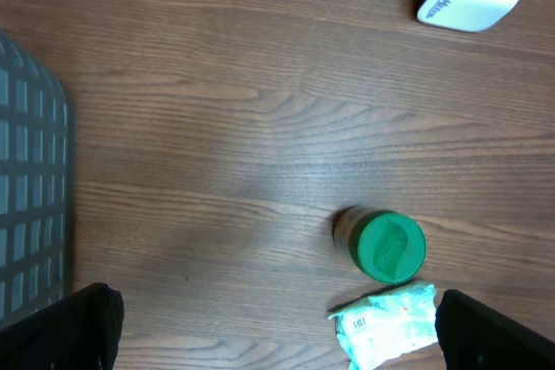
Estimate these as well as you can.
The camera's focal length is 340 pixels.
Relative to the gripper, the dark grid basket at <9, 107> is on the left.
For the fingertips to be even with the dark grid basket at <9, 107>, the arm must advance 156 mm.
